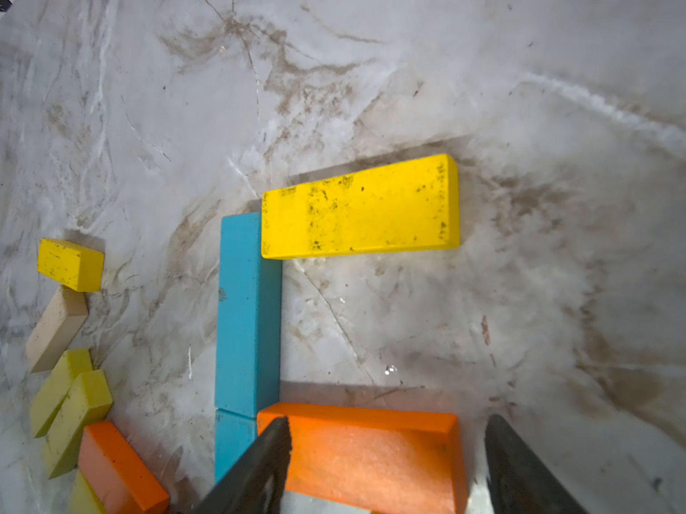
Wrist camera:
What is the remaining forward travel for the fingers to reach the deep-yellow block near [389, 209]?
4.3 cm
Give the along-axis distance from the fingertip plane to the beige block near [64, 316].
13.1 cm
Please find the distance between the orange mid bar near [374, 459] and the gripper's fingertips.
2.0 cm
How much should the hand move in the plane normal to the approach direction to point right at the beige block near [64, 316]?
left: 26.1 cm; down: 5.4 cm
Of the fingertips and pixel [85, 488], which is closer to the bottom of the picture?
pixel [85, 488]
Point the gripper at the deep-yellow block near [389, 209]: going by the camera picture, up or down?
up
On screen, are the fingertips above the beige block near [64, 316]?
no
